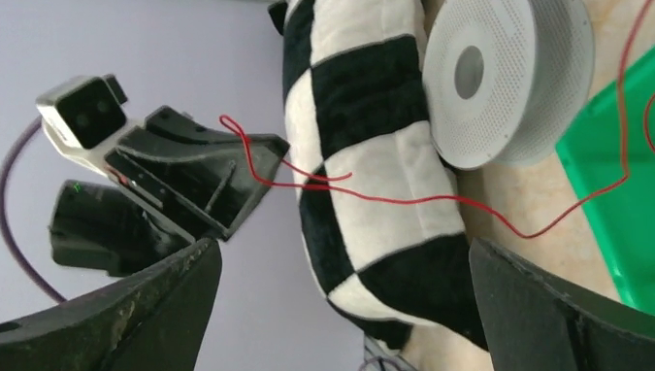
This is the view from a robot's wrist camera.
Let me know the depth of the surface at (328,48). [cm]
About 59 centimeters
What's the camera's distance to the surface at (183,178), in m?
About 0.30 meters
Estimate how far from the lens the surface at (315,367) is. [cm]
About 91 centimeters
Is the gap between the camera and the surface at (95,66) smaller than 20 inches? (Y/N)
N
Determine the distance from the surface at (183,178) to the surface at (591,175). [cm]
About 29 centimeters
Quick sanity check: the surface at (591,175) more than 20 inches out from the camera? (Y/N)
N
